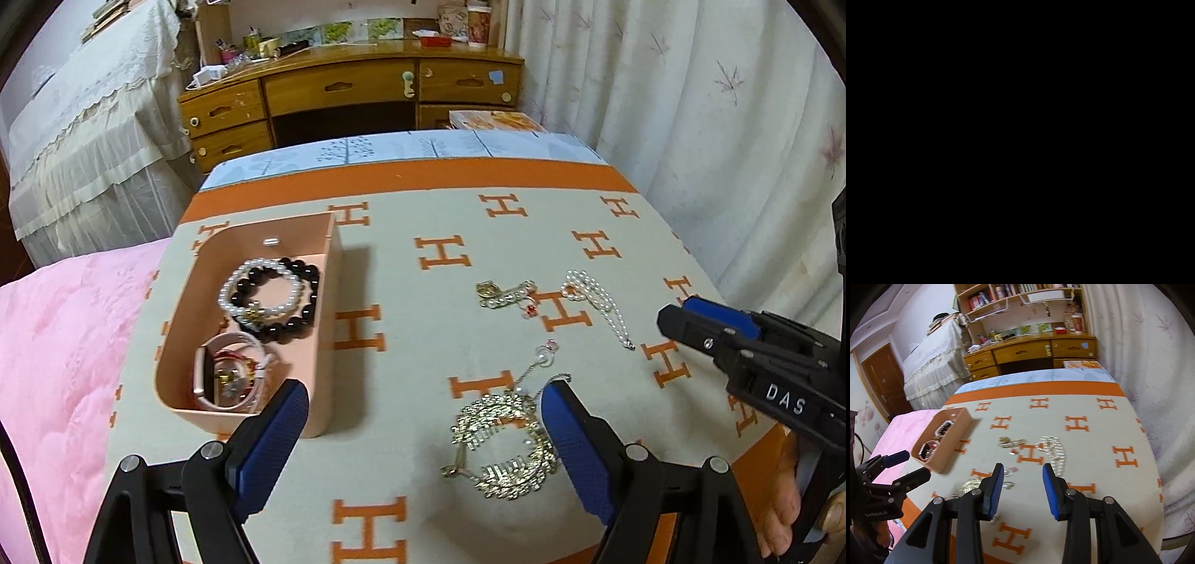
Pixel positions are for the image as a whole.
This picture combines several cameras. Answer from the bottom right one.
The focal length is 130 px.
Query: how far away is point (915,402) from the tray seen at (951,443)
Roughly is fine. Answer in a sentence.
Result: The segment joining the tray seen at (951,443) and point (915,402) has a length of 215 cm.
Query: From the camera's point of view, is the tray seen at (951,443) more than 68 cm away? (Y/N)
Result: N
Query: distance camera point (1089,415)
Roughly is fine. Answer in a sentence.
Result: Relative to the camera, point (1089,415) sits at a depth of 26 cm.
Query: which one closer to camera, point (984,515) or point (1064,376)? Answer in a sentence.
Result: In the depth comparison of point (984,515) and point (1064,376), the closer one is point (984,515).
